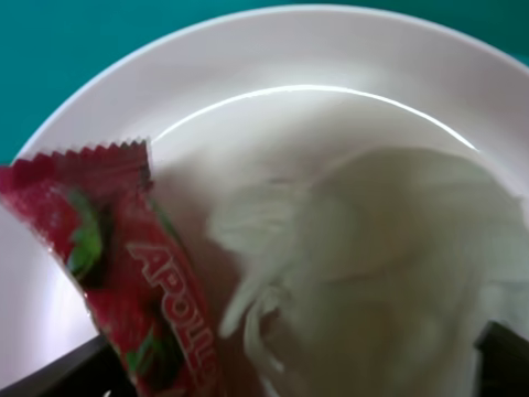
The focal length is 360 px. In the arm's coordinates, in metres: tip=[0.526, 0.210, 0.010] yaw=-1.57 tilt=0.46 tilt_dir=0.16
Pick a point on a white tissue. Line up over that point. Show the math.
White tissue: pixel (389, 254)
Spot straight below the gripper: (308, 325)
Offset right in the image ≈ 0.021 m
Offset up in the image ≈ 0.020 m
Image right, in the arm's axes = (cos(yaw), sin(yaw)) = (cos(-1.57), sin(-1.57)) = (0.001, -1.000)
Image up, in the arm's axes = (-sin(yaw), cos(yaw)) = (1.000, 0.001)
Move = offset right * image right + offset up * image up = 0.021 * (0.001, -1.000) + 0.020 * (1.000, 0.001) = (0.020, -0.021) m
Goal = tip + move = (0.526, 0.210) + (0.020, -0.021) = (0.546, 0.189) m
Distance to move = sqrt(0.020^2 + (-0.021)^2) = 0.029 m
Lined up already (within 0.02 m)? 0.029 >= 0.02, so no
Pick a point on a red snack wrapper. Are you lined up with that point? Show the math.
Red snack wrapper: pixel (115, 254)
Spot straight below the gripper: (308, 325)
Offset right in the image ≈ -0.036 m
Offset up in the image ≈ 0.023 m
Image right, in the arm's axes = (cos(yaw), sin(yaw)) = (cos(-1.57), sin(-1.57)) = (0.001, -1.000)
Image up, in the arm's axes = (-sin(yaw), cos(yaw)) = (1.000, 0.001)
Move = offset right * image right + offset up * image up = -0.036 * (0.001, -1.000) + 0.023 * (1.000, 0.001) = (0.023, 0.036) m
Goal = tip + move = (0.526, 0.210) + (0.023, 0.036) = (0.549, 0.246) m
Distance to move = sqrt(0.023^2 + 0.036^2) = 0.043 m
Lined up (within 0.02 m)? 0.043 >= 0.02, so no
